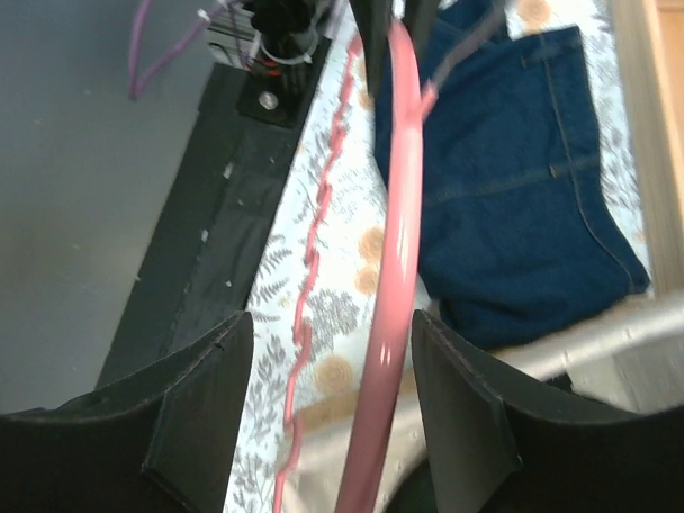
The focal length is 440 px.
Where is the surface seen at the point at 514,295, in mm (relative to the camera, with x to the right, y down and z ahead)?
(153, 34, 391)

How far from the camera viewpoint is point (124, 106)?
506 millimetres

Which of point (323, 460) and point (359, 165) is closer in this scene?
point (323, 460)

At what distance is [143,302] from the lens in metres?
0.464

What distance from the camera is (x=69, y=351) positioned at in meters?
0.450

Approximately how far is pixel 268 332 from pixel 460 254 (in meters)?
0.212

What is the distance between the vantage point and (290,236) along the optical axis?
1.590 ft

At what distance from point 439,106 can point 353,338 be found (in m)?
0.275

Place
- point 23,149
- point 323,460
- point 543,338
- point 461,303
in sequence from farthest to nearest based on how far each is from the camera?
point 23,149, point 461,303, point 543,338, point 323,460

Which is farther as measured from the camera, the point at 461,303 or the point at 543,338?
the point at 461,303

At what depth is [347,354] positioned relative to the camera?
0.463 m

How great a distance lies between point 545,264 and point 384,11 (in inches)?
11.96

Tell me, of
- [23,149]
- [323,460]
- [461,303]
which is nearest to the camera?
[323,460]

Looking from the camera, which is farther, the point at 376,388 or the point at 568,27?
the point at 568,27

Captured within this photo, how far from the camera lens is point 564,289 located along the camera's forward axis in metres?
0.389

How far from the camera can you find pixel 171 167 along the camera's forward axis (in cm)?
49.5

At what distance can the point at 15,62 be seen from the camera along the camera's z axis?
0.511 m

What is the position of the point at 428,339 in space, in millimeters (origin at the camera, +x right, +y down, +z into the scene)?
(24, 23, 123)

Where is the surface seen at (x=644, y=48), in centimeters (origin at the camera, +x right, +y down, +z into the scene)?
(34.1, -23.4, 50.2)

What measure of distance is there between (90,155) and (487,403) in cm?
53.8

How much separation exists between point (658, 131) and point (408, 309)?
0.502 meters

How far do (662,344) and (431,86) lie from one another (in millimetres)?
335

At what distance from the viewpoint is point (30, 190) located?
482mm
